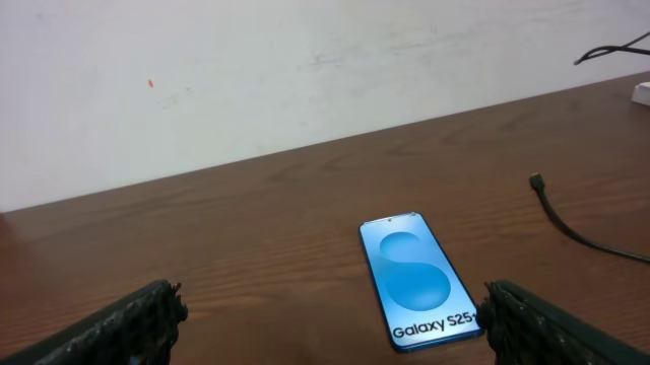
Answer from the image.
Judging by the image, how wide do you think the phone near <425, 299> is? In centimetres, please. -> Somewhere near 7.4 cm.
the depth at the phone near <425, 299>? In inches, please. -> Close to 10.9 in.
